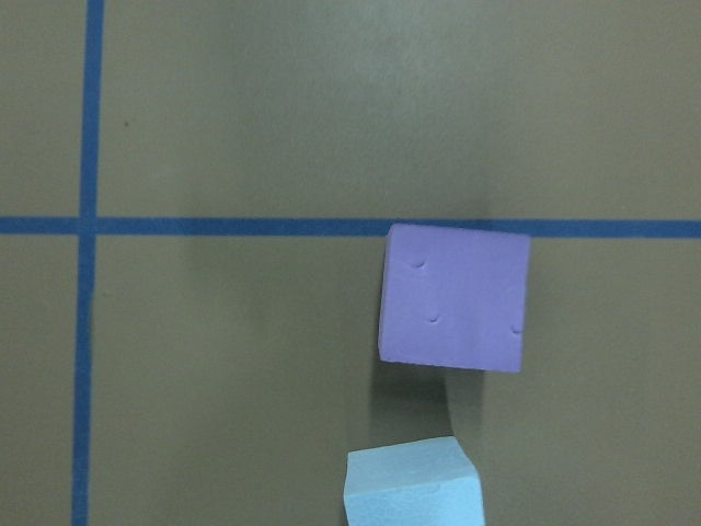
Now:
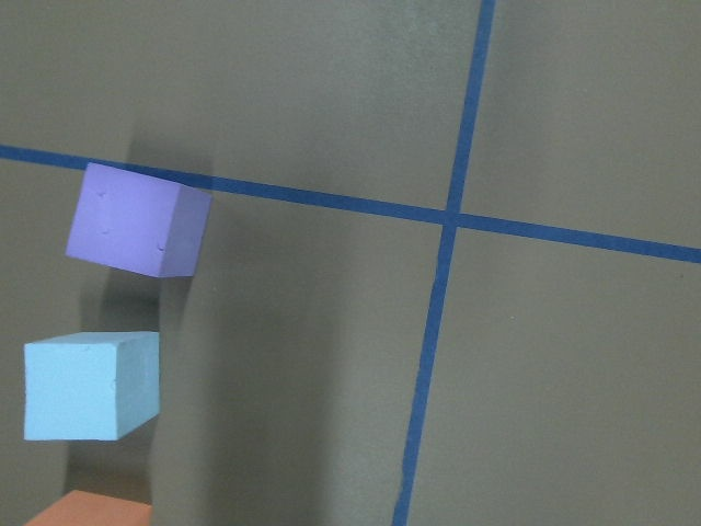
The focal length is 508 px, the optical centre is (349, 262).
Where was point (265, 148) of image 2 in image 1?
[552, 173]
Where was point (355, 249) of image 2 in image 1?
[692, 287]
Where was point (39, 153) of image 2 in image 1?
[250, 220]
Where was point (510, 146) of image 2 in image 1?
out of view
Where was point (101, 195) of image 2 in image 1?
[417, 267]
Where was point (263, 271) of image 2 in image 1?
[577, 333]
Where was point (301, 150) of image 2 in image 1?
[600, 170]
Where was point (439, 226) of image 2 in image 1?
out of view
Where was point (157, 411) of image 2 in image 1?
out of view
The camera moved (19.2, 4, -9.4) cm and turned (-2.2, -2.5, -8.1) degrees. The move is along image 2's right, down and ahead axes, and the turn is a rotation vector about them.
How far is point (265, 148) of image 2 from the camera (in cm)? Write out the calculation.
Same point in image 1: (552, 173)
Lens distortion: small
With the camera's turn undone = (552, 173) rotated by (2.2, 2.5, 8.1) degrees = (592, 183)
Shift in x = 592 − 265 = 327 px
Pixels from centre = 592 − 349 = 243 px
Depth = (focal length × move right − pixels from centre × move ahead) / shift = (508 × 19.2 − 243 × (-9.4)) / 327 = (9753.6 − (-2284.2)) / 327 = 12037.8 / 327 = 36.8 cm
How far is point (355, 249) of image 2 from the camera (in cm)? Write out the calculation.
Same point in image 1: (692, 287)
Lens distortion: small
With the camera's turn undone = (692, 287) rotated by (2.2, 2.5, 8.1) degrees = (718, 319)
Shift in x = 718 − 355 = 363 px
Pixels from centre = 718 − 349 = 369 px
Depth = (focal length × move right − pixels from centre × move ahead) / shift = (508 × 19.2 − 369 × (-9.4)) / 363 = (9753.6 − (-3468.6)) / 363 = 13222.2 / 363 = 36.4 cm
